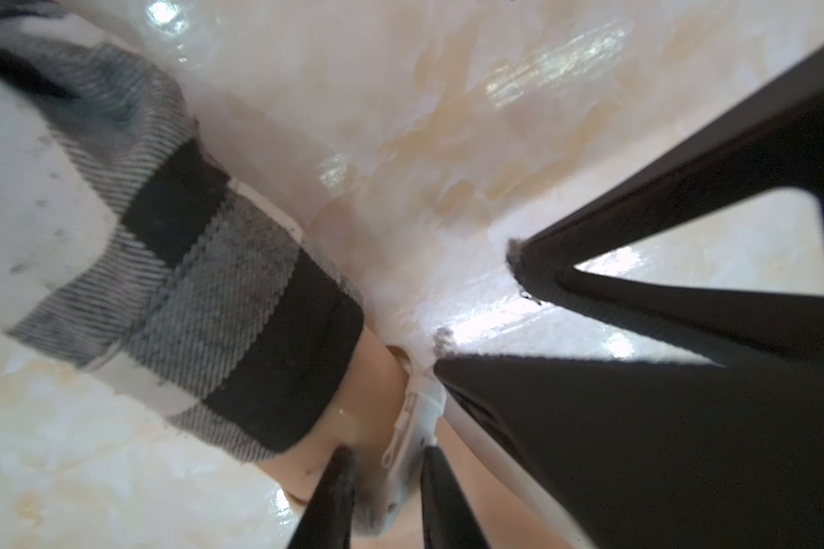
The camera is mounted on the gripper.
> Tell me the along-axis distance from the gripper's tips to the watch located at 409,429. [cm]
0.9
